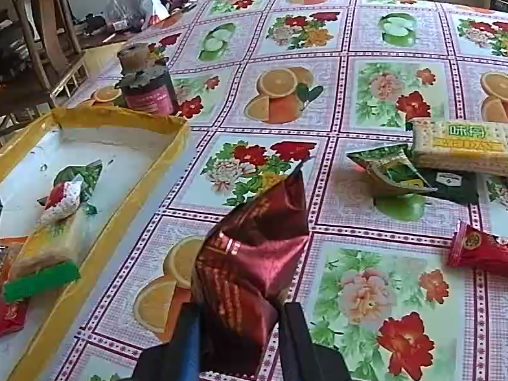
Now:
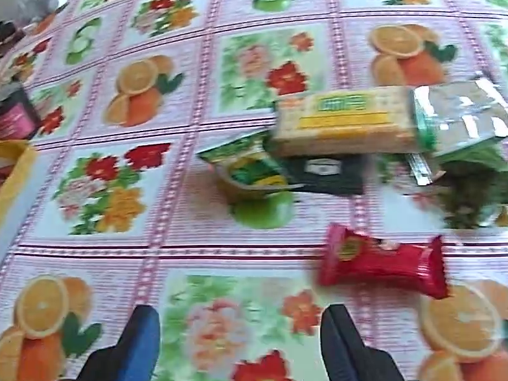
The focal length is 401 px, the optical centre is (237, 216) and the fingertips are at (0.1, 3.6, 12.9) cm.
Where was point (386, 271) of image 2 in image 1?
[501, 260]
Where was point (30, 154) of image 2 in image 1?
[185, 130]
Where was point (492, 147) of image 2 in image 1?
out of view
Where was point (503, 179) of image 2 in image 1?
out of view
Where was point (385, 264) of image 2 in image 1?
[500, 255]
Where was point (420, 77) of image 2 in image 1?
out of view
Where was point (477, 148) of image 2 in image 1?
out of view
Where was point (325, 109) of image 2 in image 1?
[453, 133]
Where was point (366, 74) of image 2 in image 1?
[478, 111]
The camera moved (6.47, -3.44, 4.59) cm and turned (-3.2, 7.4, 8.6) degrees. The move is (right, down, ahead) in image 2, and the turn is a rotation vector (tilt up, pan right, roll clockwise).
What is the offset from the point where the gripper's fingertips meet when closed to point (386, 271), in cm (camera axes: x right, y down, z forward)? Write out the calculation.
In image 1: (501, 260)
Lens distortion: large, but it has little effect on this depth
Without the rotation = (501, 260) rotated by (3.2, -7.4, -8.6) degrees = (434, 202)
Shift in y = 202 - 271 = -69 px
Pixels from centre = 202 - 216 = -14 px
Depth = (focal length * move down - pixels from centre * move ahead) / shift = (401 * (-3.44) - (-14) * 4.59) / (-69) = (-1379.44 - (-64.26)) / (-69) = -1315.18 / (-69) = 19.1 cm
Right of the camera: about 7.5 cm
Down from the camera: about 2.7 cm
From the fingertips = (right, down, depth) - fingertips = (7.5, 2.7, 19.1) - (0.1, 3.6, 12.9) = (7.4, -0.9, 6.2) cm
Would the fingertips close on that exact spot? no
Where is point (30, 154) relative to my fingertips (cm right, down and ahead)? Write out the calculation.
In image 1: (185, 130)
Lens distortion: too large to triangulate
Depth: about 28.7 cm
Right of the camera: about -16.6 cm
Down from the camera: about -5.0 cm
From the fingertips = (right, down, depth) - fingertips = (-16.6, -5.0, 28.7) - (0.1, 3.6, 12.9) = (-16.7, -8.6, 15.8) cm
Would the fingertips close on that exact spot? no
